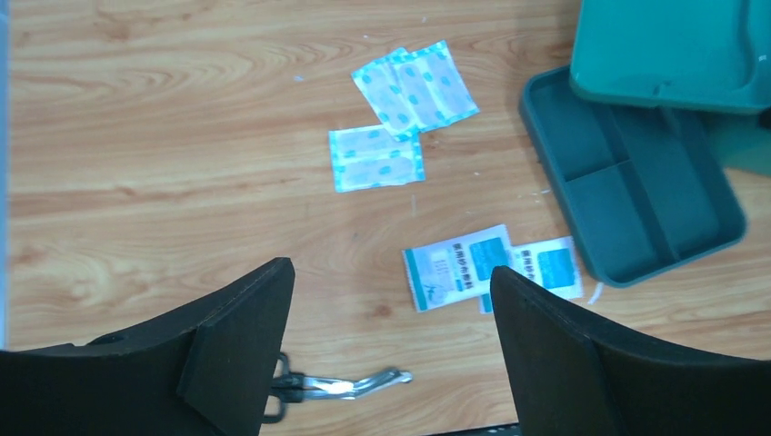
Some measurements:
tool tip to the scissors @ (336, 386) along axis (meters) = 0.031
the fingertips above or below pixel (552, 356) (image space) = above
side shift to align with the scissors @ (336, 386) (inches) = 2.0 to the left
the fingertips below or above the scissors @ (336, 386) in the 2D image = above
